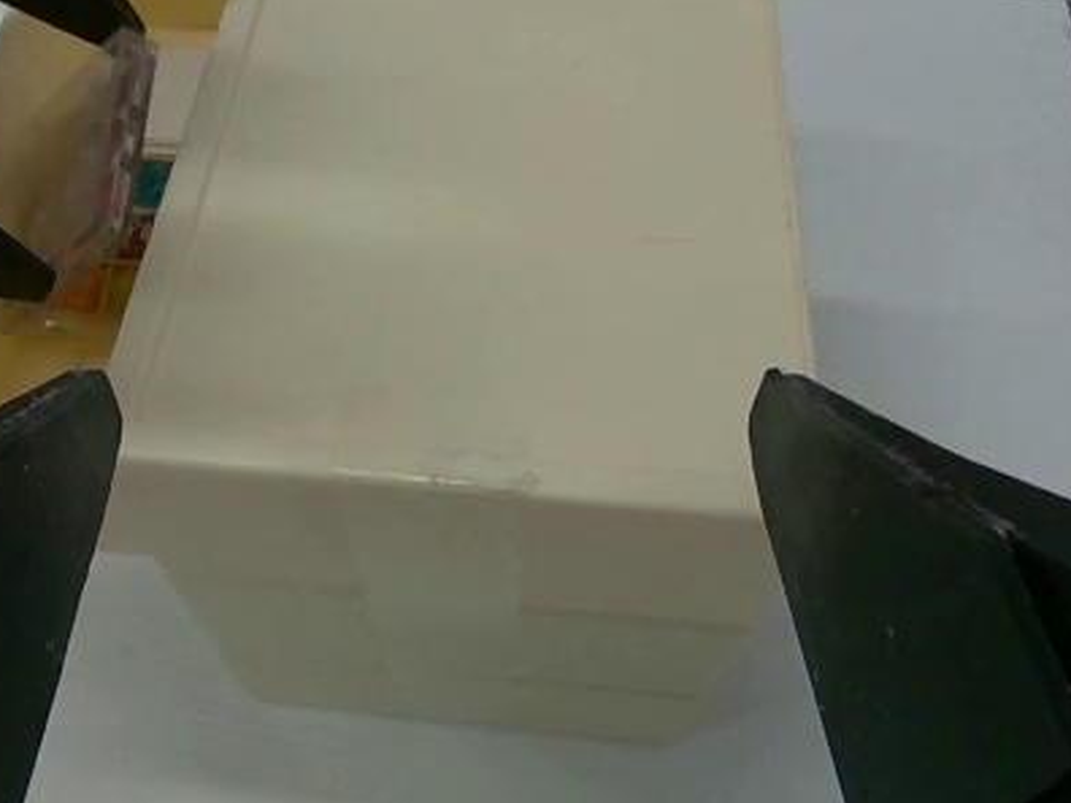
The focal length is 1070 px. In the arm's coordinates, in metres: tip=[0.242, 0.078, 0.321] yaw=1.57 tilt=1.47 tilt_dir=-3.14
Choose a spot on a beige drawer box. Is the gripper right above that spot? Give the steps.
Beige drawer box: pixel (469, 296)
Going straight down, the gripper lands at: (460, 781)
Gap right in the picture ≈ 0.007 m
Gap up in the picture ≈ 0.074 m
Picture right, in the arm's axes = (cos(yaw), sin(yaw)) = (cos(1.57), sin(1.57)) = (0.001, 1.000)
Picture up, in the arm's axes = (-sin(yaw), cos(yaw)) = (-1.000, 0.001)
Move = gap right · picture right + gap up · picture up = 0.007 · (0.001, 1.000) + 0.074 · (-1.000, 0.001) = (-0.074, 0.007) m
New position = tip + move = (0.242, 0.078) + (-0.074, 0.007) = (0.168, 0.085) m
Length of the move = √((-0.074)² + 0.007²) = 0.074 m
Lined up (within 0.02 m)? 0.074 ≥ 0.02, so no
